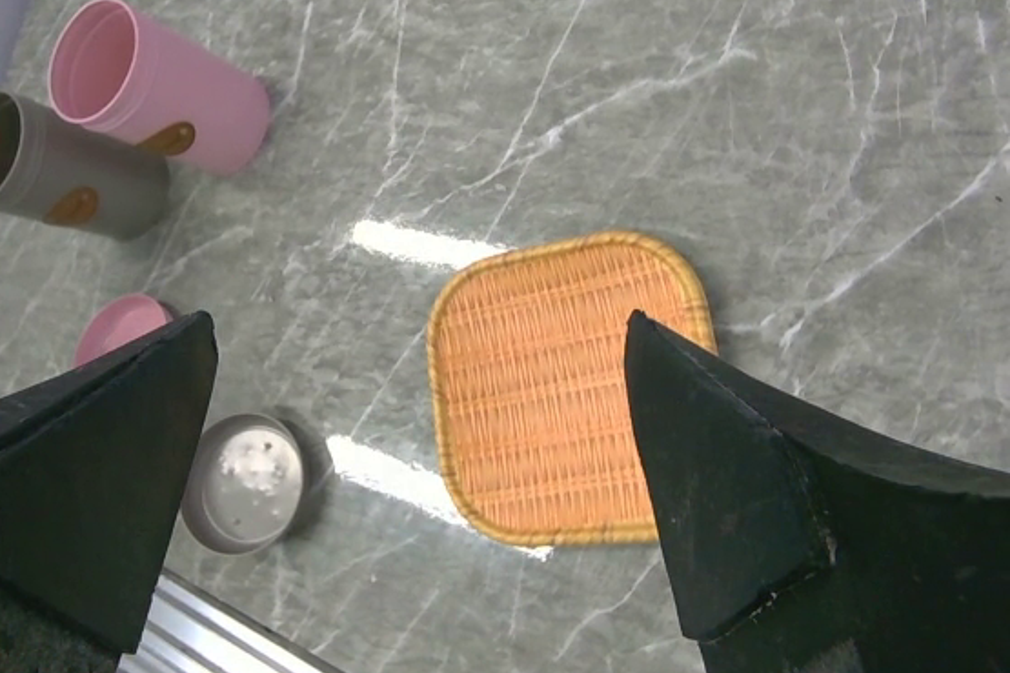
**Teleop here, how wide is the pink container at x=130, y=80 so I can set the jaws?**
97 mm

**What distance is the pink container at x=130, y=80 from the camera at?**
543 mm

